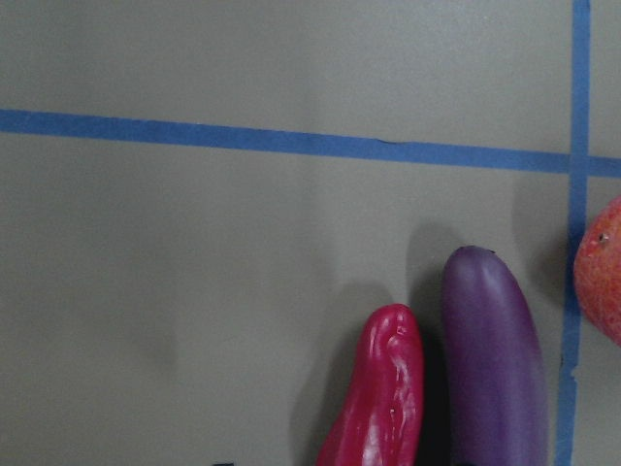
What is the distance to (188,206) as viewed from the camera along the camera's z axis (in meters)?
0.201

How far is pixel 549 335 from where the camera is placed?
0.727 feet

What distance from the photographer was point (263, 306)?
20.6 cm

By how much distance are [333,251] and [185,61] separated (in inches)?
4.26

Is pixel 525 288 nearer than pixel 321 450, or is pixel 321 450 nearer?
pixel 321 450

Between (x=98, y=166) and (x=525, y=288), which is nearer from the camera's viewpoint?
(x=98, y=166)

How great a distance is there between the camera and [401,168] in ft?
0.697

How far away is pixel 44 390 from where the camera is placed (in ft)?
0.640

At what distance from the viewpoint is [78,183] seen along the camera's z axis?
0.196 meters

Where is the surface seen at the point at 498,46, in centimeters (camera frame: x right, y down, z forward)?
(9.1, -9.1, 21.8)

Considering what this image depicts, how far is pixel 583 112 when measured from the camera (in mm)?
223

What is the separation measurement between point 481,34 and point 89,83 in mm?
183

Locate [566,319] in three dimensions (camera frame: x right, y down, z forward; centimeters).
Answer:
(12.6, 4.2, 22.2)

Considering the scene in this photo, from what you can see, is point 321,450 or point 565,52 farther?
point 565,52

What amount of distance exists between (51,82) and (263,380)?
0.528 feet

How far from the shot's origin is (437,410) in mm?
216

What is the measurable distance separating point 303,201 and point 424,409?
115mm

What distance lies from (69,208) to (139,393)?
87 millimetres

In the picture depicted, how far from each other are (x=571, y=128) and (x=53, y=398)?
10.72 inches

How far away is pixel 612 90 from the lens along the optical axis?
0.225 meters

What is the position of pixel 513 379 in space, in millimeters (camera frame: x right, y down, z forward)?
(82, 58, 182)
